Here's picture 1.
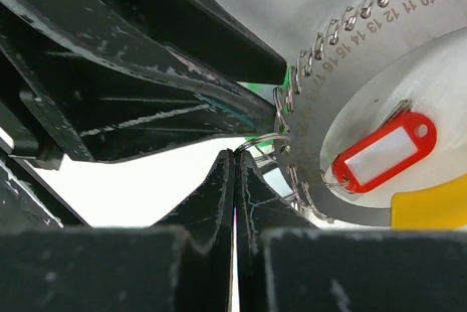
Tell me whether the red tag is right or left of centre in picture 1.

right

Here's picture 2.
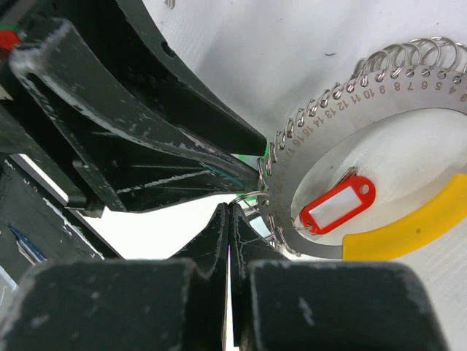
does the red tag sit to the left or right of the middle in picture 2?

right

